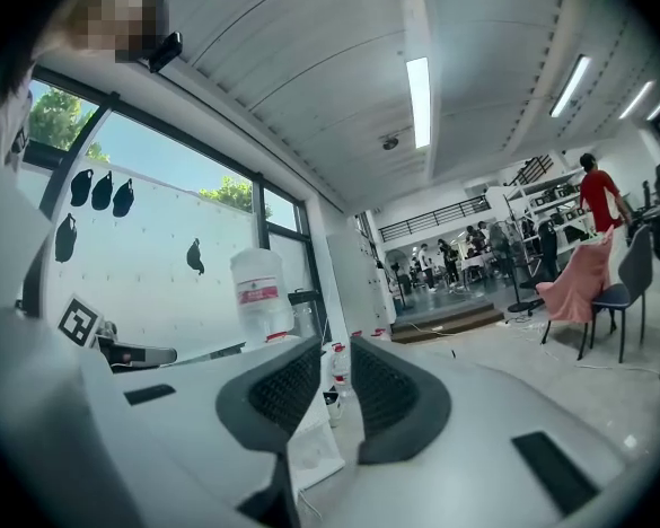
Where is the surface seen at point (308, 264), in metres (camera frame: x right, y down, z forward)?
(-0.306, 0.008, 2.414)

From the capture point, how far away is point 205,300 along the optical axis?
1.109 m

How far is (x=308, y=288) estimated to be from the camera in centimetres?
226.5

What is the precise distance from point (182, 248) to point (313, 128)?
6.016 feet

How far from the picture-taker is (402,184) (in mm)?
2868

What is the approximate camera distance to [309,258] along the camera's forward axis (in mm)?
2445

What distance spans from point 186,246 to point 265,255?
31.25 inches

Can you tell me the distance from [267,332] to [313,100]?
2.030 metres

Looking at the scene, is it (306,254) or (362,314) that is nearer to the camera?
(362,314)

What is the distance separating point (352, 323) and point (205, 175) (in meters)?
2.358

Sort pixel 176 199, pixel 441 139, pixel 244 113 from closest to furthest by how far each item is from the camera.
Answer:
pixel 176 199, pixel 244 113, pixel 441 139

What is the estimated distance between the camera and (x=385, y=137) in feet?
6.135

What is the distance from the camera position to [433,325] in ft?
7.961

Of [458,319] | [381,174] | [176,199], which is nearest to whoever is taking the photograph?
[176,199]

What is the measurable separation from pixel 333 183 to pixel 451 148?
2.141 meters

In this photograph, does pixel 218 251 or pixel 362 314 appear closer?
pixel 218 251

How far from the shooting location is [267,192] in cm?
208.6

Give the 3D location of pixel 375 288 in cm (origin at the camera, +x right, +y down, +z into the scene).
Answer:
(62.9, 34.2, 232.6)

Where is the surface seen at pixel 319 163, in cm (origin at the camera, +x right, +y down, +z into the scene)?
(-15.2, -147.9, 225.4)

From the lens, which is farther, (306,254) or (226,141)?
(306,254)

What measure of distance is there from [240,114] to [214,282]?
158.1 centimetres

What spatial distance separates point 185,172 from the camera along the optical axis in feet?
3.646

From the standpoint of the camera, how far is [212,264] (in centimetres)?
122.5
